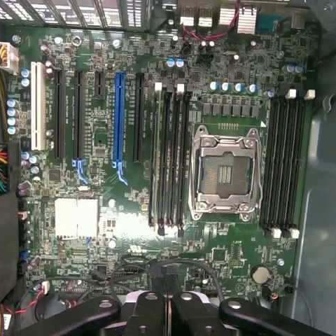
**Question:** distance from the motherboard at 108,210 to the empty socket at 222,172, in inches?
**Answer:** About 5.2 in

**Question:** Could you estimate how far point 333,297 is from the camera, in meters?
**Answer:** About 0.267 m

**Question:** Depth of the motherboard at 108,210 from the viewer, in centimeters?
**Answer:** About 29.9 cm

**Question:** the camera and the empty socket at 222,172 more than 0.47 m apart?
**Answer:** Nope

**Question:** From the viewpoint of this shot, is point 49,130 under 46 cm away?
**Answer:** Yep

